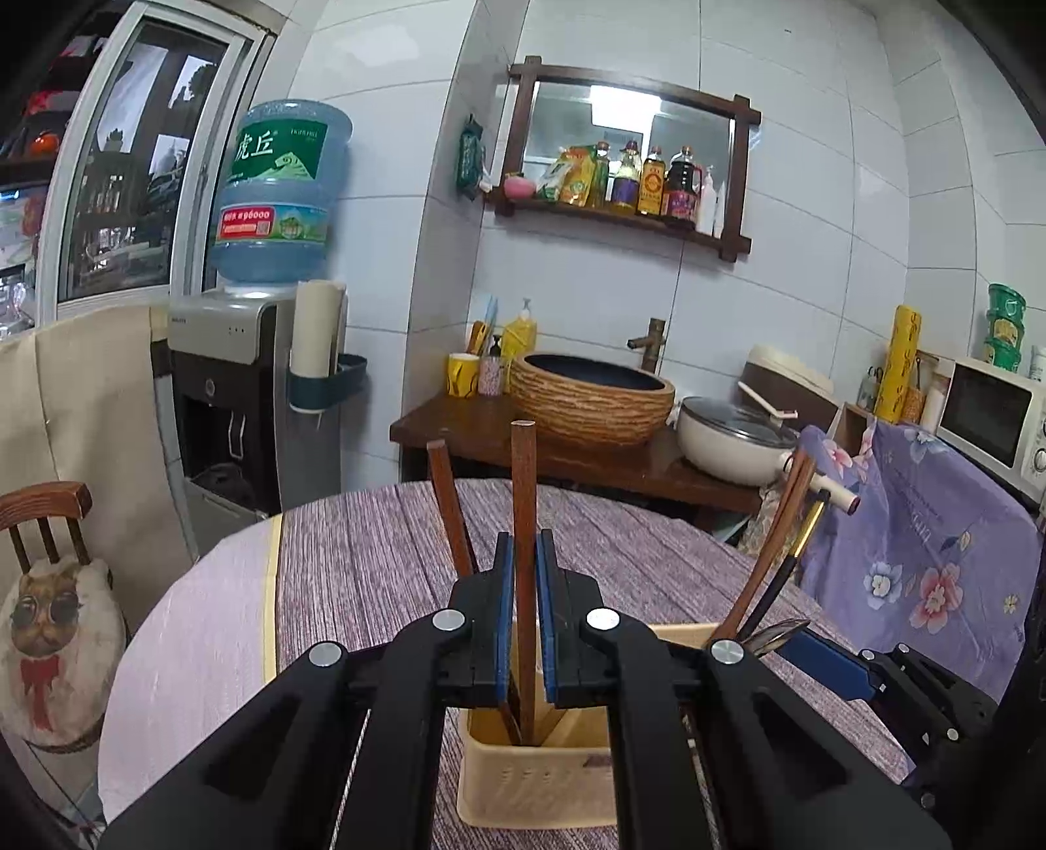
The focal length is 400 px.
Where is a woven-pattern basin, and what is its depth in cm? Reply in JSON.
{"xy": [622, 408], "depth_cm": 75.0}
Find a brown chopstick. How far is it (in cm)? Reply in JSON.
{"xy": [524, 444], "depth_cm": 11.6}
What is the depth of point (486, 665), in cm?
7.1
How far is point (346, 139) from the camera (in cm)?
59.6
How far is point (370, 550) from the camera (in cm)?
41.6
